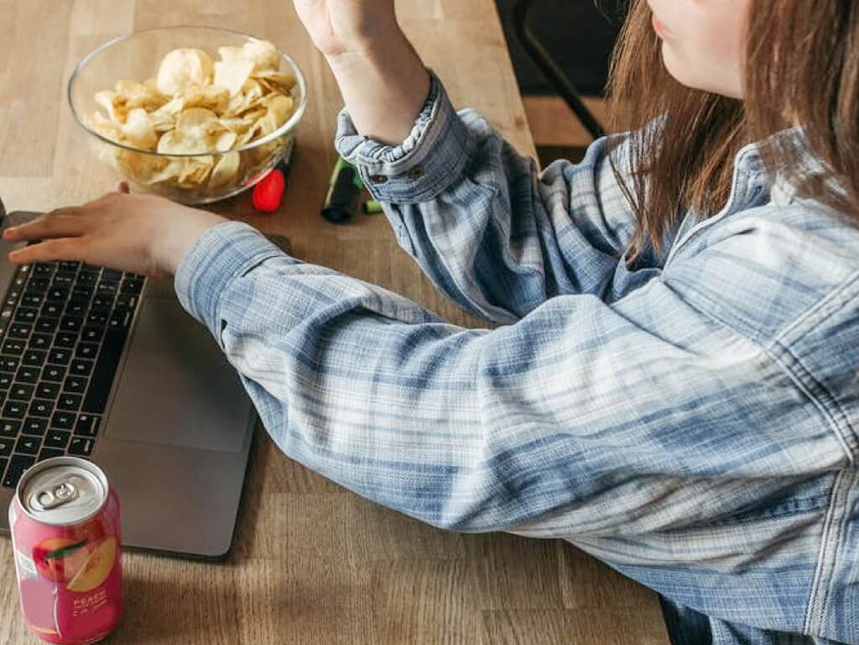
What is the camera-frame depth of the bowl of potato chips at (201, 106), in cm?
123.0
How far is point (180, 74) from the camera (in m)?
1.273
